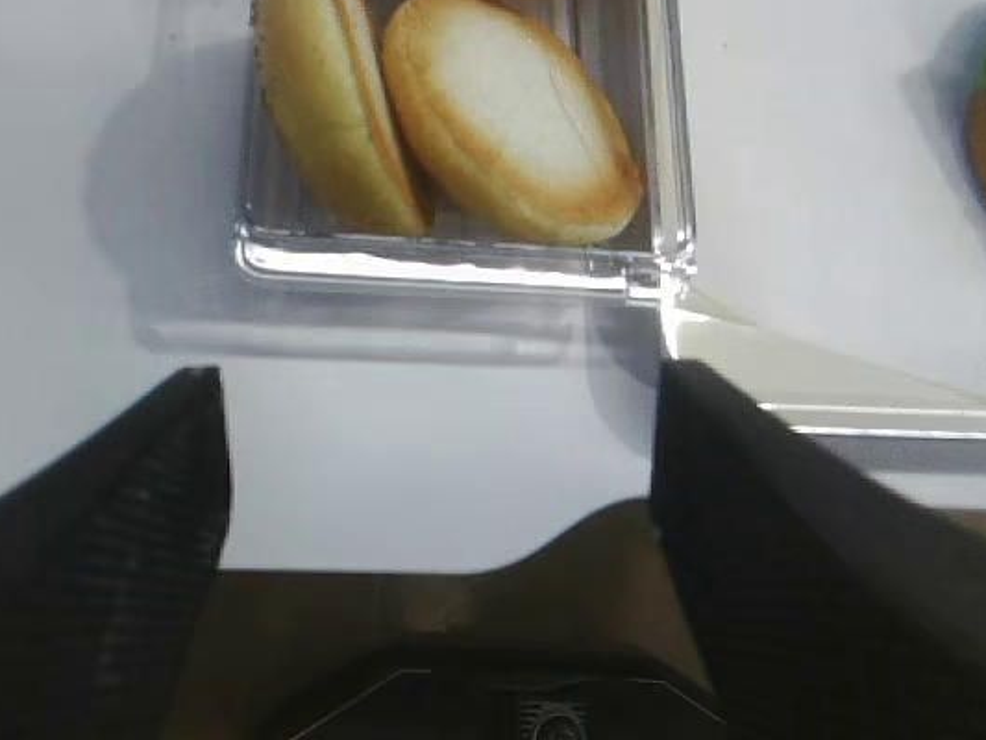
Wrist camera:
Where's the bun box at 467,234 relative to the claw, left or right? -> From what I can see, right.
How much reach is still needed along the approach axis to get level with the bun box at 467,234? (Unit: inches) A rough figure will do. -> I'd say 6 in.
